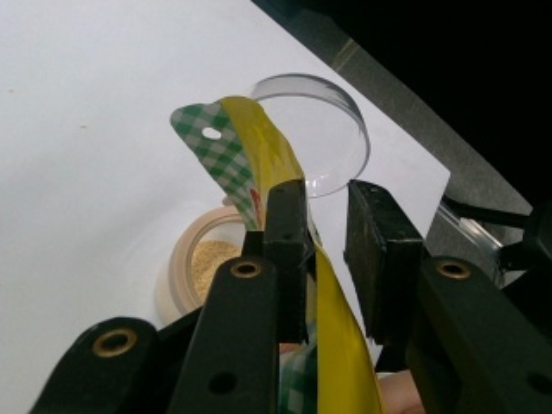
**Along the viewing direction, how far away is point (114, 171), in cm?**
approx. 30.5cm

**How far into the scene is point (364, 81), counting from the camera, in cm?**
approx. 133.4cm

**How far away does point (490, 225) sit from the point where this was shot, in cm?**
approx. 143.1cm

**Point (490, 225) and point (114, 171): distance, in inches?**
approx. 58.6in

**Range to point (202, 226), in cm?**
approx. 22.1cm

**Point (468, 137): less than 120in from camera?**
yes

